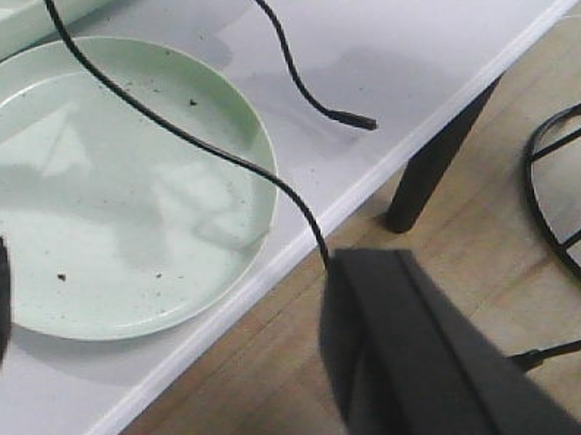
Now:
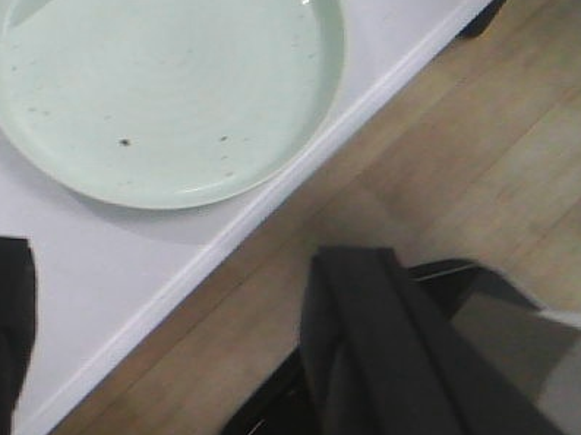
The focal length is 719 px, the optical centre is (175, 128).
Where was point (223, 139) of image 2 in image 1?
[159, 277]
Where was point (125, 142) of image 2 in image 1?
[62, 277]
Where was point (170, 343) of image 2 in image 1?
out of view
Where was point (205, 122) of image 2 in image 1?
[143, 259]
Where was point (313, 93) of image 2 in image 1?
[246, 235]
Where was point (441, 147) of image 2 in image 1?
hidden
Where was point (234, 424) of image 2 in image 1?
out of view
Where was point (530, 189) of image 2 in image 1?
hidden
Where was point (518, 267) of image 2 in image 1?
out of view
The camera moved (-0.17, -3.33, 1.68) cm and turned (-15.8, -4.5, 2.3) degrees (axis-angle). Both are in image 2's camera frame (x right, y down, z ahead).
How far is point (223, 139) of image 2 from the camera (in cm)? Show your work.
Match in image 1: (159, 277)
Lens distortion: small
Corrected for the turn = (159, 277) rotated by (15.8, 4.5, -2.3) degrees = (218, 76)
Shift in y = 76 − 139 = -63 px
Pixels from centre = 76 − 128 = -52 px
Depth = (focal length × move down − pixels from centre × move ahead) ÷ shift = (719 × (-3.33) − (-52) × 1.68) ÷ (-63) = (-2394.27 − (-87.36)) ÷ (-63) = -2306.91 ÷ (-63) = 36.6 cm
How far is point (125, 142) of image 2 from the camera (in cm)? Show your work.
Match in image 1: (62, 277)
Lens distortion: small
Corrected for the turn = (62, 277) rotated by (15.8, 4.5, -2.3) degrees = (123, 79)
Shift in y = 79 − 142 = -63 px
Pixels from centre = 79 − 128 = -49 px
Depth = (focal length × move down − pixels from centre × move ahead) ÷ shift = (719 × (-3.33) − (-49) × 1.68) ÷ (-63) = (-2394.27 − (-82.32)) ÷ (-63) = -2311.95 ÷ (-63) = 36.7 cm
